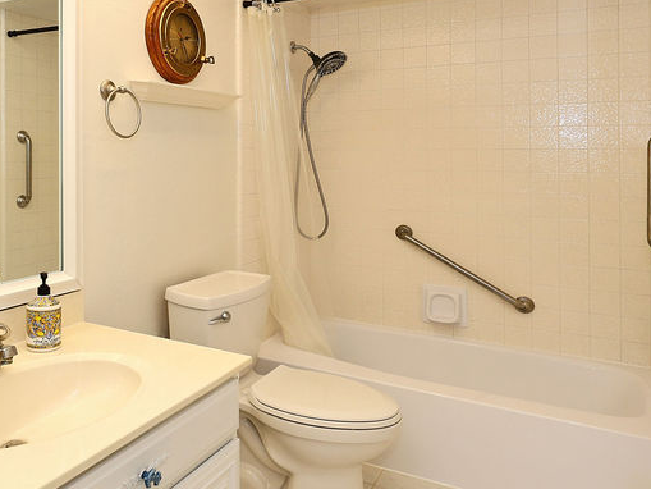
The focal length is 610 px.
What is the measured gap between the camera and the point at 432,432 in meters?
2.48

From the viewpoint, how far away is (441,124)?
10.7 ft

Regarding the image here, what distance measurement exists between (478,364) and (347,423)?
4.61ft

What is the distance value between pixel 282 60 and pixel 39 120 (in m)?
1.33

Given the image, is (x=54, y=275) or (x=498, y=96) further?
(x=498, y=96)

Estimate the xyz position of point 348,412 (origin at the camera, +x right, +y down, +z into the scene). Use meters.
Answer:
(0.06, 0.54, 2.00)

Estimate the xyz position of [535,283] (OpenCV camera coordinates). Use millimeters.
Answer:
(959, 189, 3158)

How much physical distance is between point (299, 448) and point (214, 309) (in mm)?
549

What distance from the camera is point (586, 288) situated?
3.06 m

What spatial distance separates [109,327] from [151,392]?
70cm

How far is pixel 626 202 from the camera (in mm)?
2985

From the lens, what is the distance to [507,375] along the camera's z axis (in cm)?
314

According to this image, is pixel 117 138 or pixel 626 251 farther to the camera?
pixel 626 251

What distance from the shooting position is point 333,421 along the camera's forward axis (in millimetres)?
1955

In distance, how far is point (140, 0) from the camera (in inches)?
80.6

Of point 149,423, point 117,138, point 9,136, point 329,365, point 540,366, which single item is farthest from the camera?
point 540,366

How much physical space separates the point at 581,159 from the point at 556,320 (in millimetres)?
746

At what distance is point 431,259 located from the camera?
3332 mm

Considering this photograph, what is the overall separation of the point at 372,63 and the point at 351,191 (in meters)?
0.67

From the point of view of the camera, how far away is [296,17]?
10.6 feet

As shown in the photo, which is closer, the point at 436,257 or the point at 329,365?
the point at 329,365

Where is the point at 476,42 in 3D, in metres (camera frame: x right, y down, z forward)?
(0.69, -0.96, 3.17)

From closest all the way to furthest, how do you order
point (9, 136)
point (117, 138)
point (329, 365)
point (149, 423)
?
point (149, 423) < point (9, 136) < point (117, 138) < point (329, 365)
